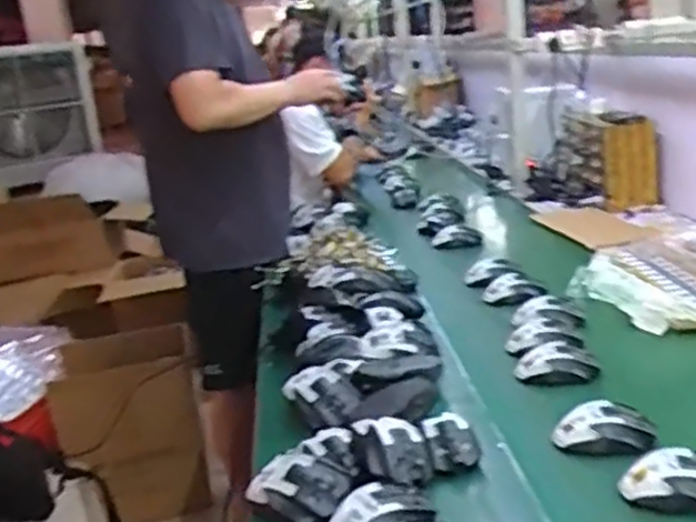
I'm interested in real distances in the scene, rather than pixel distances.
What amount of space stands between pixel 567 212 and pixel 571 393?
95.8 centimetres

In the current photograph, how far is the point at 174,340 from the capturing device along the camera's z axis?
251.1 cm

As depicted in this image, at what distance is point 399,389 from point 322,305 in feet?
1.103

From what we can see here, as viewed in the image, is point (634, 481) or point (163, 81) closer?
point (634, 481)

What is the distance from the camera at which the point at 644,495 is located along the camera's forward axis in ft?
2.579

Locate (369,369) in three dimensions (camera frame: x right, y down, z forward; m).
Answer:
(0.029, 0.151, 1.106)

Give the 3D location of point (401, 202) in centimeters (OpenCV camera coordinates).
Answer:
(15.4, -16.8, 229.0)

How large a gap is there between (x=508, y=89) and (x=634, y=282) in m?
1.065

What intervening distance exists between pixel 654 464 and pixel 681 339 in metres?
0.423

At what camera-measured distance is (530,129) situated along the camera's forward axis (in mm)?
2223

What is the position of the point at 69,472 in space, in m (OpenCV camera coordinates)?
(-0.533, 0.405, 1.554)

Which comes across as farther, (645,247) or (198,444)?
(198,444)

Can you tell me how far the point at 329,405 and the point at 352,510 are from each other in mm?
236

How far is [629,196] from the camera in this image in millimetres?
1969

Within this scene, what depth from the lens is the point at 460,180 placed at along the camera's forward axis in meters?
2.855

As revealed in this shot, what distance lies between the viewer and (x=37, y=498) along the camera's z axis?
4.807ft

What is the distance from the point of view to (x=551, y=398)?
107.1cm

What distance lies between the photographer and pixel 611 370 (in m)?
1.099

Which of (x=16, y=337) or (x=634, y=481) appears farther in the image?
(x=16, y=337)

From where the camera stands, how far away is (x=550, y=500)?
83.2cm

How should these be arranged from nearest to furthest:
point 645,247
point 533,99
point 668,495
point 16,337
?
point 668,495 → point 645,247 → point 533,99 → point 16,337

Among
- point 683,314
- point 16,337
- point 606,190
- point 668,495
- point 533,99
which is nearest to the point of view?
point 668,495

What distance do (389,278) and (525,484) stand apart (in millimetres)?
573
